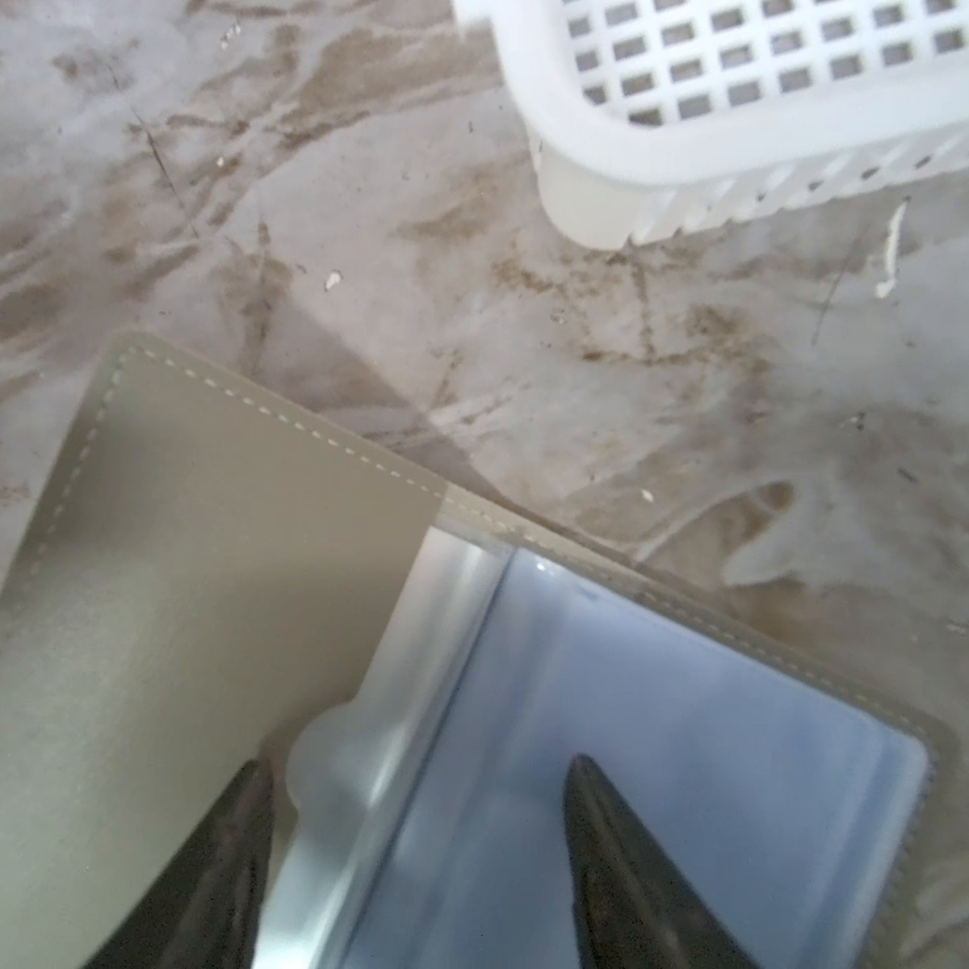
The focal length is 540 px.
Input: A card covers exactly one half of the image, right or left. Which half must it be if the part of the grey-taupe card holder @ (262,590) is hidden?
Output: Left.
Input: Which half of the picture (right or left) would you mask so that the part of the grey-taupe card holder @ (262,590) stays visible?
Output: Right.
